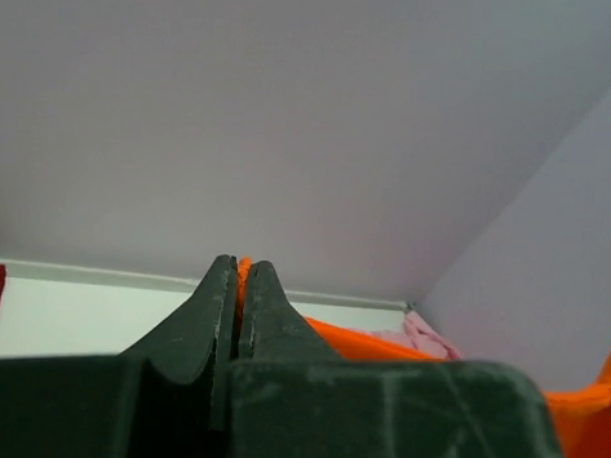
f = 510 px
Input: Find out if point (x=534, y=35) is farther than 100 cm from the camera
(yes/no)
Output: No.
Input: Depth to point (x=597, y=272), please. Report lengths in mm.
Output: 873 mm.
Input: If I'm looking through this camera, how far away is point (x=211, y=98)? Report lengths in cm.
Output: 65.8 cm.
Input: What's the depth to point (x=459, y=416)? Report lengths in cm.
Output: 3.3 cm.
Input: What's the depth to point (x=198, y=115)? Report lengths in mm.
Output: 670 mm.
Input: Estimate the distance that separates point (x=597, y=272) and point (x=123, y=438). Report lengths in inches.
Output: 38.3 in.
